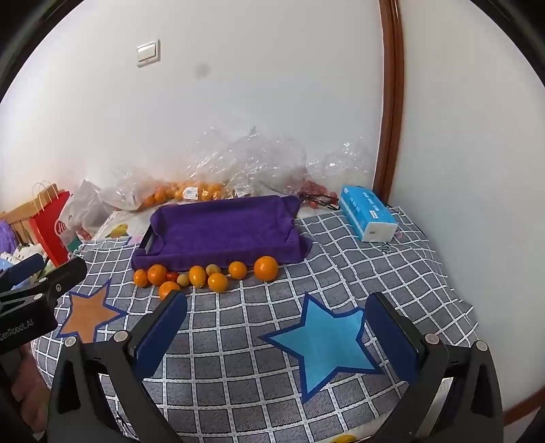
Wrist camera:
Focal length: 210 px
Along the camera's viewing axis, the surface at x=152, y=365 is 6cm out.
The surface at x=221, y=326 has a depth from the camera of 28cm.
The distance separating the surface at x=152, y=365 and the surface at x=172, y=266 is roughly 33cm.
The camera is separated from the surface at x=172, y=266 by 36cm.
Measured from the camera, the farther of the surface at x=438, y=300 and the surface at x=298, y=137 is the surface at x=298, y=137.
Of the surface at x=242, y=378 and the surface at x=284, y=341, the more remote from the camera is the surface at x=284, y=341.
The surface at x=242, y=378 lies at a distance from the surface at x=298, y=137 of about 64cm.
